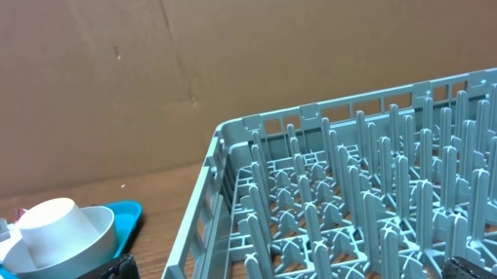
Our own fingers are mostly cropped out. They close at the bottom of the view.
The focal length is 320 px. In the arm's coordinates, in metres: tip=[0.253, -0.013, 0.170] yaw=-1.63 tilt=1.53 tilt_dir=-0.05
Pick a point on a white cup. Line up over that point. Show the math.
White cup: at (59, 231)
Where the gripper would land: below the picture
Error right in the picture: about -0.288 m
Error up in the picture: about 0.210 m
Picture right, in the arm's axes = (cos(yaw), sin(yaw)) = (cos(-1.63), sin(-1.63)) = (-0.059, -0.998)
Picture up, in the arm's axes = (-sin(yaw), cos(yaw)) = (0.998, -0.059)
Move = error right * picture right + error up * picture up = -0.288 * (-0.059, -0.998) + 0.210 * (0.998, -0.059) = (0.227, 0.275) m
New position = tip + move = (0.253, -0.013) + (0.227, 0.275) = (0.480, 0.262) m
Length of the move = sqrt(0.227^2 + 0.275^2) = 0.357 m
Lined up already (within 0.02 m)? 0.357 >= 0.02, so no
